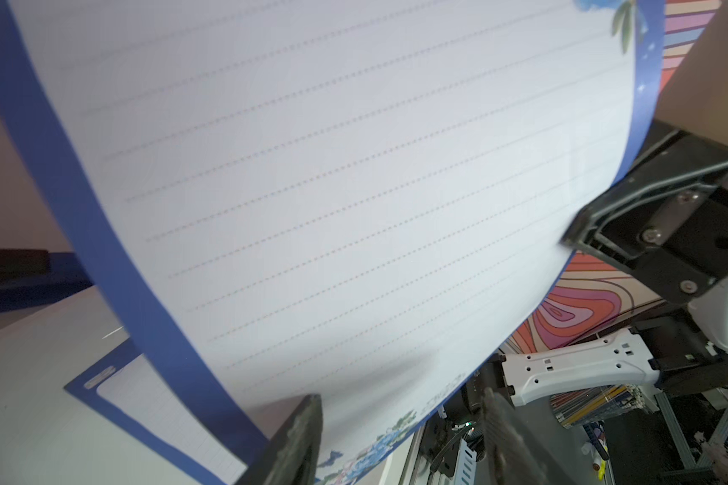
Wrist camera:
**Looking at this frame, should the TCP go left to align with the close stationery paper at <315, 177>? Answer in JSON.**
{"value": true}

**On the wrist camera, does the arm need to shift up or down to be pointed dead at the close stationery paper at <315, 177>? Answer in JSON.**
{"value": "up"}

